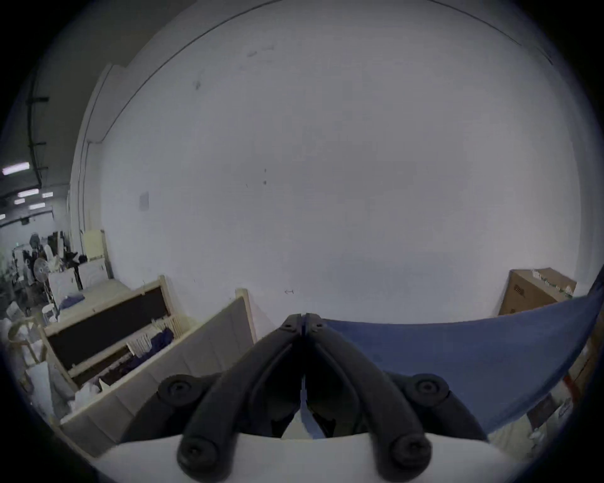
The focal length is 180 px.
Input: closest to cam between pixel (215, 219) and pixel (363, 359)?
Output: Should be pixel (363, 359).
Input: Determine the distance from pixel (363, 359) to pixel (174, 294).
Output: Around 165.5 cm.
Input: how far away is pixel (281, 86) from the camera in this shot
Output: 68.7 cm.
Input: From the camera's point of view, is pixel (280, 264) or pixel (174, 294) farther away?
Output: Pixel (174, 294) is deeper.
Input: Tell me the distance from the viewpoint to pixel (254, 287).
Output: Looks like 94.7 cm.
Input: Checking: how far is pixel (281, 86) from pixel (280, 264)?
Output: 93.1 cm
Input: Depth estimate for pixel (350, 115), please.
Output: Approximately 63.6 cm.
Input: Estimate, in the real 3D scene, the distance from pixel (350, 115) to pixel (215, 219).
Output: Approximately 88.3 cm.
